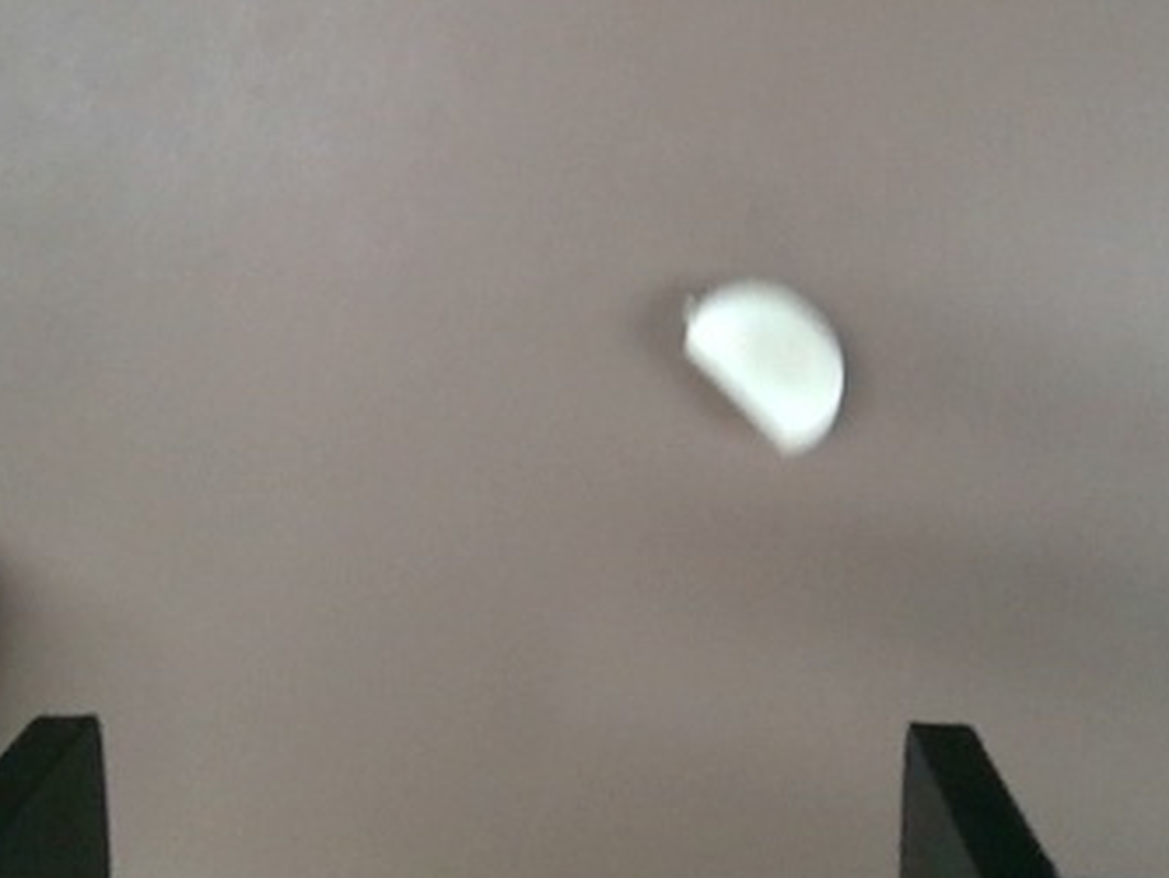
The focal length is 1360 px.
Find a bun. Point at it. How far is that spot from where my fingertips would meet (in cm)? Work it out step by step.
Where the fingertips would meet: pixel (503, 804), depth ≈ 16.4 cm
Bun: pixel (764, 369), depth ≈ 50.9 cm
Forward = object depth - fingertip depth = 50.9 - 16.4 = 34.5 cm
Right of the fingertips ≈ 7.6 cm
Down from the fingertips ≈ -3.3 cm
Distance = √(forward² + right² + down²) = √(34.5² + 7.6² + (-3.3)²) = 35.5 cm
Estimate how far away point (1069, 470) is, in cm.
53.8
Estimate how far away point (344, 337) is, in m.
0.534
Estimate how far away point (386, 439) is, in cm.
53.6
